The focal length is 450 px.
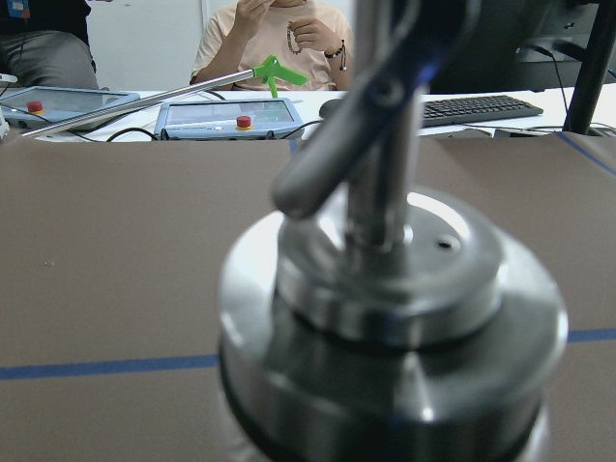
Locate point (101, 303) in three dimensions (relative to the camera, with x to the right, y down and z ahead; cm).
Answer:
(-15.0, 5.2, 32.5)

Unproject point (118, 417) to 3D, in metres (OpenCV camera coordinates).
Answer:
(-0.104, 0.102, 0.246)

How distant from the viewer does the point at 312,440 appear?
4.08 inches

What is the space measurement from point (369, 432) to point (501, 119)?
3.670ft

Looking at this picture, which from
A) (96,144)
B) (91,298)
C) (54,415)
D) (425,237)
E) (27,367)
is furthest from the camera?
(96,144)

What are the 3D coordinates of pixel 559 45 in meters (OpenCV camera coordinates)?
(0.430, -0.317, 0.760)

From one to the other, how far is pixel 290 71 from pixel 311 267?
108.5 cm

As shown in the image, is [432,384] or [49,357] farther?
[49,357]

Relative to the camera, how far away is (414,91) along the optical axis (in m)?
0.09

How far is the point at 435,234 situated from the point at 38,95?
1.19 meters

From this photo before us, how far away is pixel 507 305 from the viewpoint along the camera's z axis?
121 millimetres

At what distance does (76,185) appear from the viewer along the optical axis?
1.603ft

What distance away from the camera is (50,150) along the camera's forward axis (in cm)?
57.0

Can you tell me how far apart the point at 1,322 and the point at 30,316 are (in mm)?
18

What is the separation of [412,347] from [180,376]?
20.3cm

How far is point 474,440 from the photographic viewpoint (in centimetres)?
10.3

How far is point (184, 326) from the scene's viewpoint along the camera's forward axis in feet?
1.01

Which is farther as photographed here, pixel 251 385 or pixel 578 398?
pixel 578 398

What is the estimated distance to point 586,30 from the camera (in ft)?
2.48

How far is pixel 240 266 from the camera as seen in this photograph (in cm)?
12.9

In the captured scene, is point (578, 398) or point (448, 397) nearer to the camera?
point (448, 397)

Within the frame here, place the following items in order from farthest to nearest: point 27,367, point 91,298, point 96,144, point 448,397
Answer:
point 96,144 > point 91,298 > point 27,367 > point 448,397

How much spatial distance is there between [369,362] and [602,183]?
552 mm
